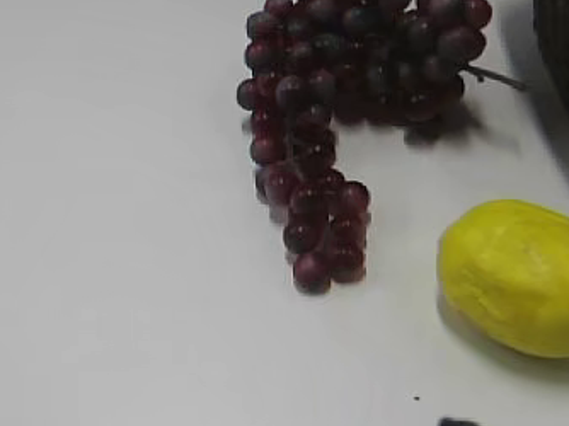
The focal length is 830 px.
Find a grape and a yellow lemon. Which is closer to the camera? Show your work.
Grape: pixel (350, 84), depth ≈ 47.2 cm
Yellow lemon: pixel (532, 280), depth ≈ 35.2 cm
Comparison: 35.2 < 47.2
Closer: yellow lemon
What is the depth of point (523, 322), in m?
0.358
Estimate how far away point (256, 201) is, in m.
0.459
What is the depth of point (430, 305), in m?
0.411
